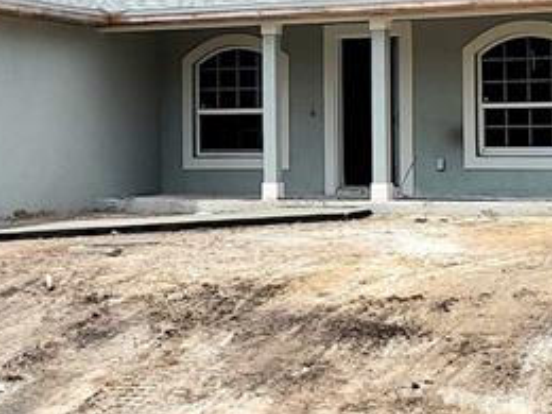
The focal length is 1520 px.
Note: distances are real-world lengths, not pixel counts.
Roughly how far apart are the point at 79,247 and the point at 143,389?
17.8ft

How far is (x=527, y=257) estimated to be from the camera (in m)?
13.3

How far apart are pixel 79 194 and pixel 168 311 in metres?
7.82

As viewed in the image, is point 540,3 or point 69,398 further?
point 540,3

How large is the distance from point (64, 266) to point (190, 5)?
6.28 meters

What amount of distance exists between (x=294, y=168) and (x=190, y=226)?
11.6ft

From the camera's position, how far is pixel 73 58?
18545 mm

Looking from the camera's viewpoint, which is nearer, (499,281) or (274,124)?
(499,281)

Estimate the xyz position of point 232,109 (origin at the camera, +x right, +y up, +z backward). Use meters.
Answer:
(-0.58, 1.30, -20.17)

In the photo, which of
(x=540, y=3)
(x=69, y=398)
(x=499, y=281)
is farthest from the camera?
(x=540, y=3)

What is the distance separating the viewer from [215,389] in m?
9.08

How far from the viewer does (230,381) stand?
922 centimetres

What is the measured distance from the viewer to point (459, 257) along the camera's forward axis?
13.4 m

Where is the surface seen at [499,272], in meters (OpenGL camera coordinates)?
(1.80, -0.52, -12.36)

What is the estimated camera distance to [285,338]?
33.1ft

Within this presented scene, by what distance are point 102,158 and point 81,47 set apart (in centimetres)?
143

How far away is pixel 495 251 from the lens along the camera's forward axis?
13810mm

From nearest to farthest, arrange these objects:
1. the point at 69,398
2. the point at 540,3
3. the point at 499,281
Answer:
the point at 69,398, the point at 499,281, the point at 540,3

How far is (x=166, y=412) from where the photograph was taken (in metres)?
8.71

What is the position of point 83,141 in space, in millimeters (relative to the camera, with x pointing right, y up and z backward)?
(-2372, 813, -18667)

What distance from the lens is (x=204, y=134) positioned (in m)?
20.3

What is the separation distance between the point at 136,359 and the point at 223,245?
4.91 metres
